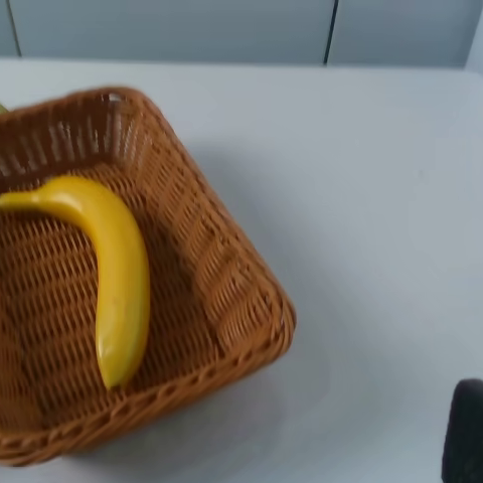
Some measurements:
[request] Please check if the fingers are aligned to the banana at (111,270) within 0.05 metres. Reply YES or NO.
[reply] NO
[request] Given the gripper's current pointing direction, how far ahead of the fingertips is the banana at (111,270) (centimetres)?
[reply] 28.0 centimetres
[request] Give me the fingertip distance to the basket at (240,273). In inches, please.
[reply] 11.4 inches
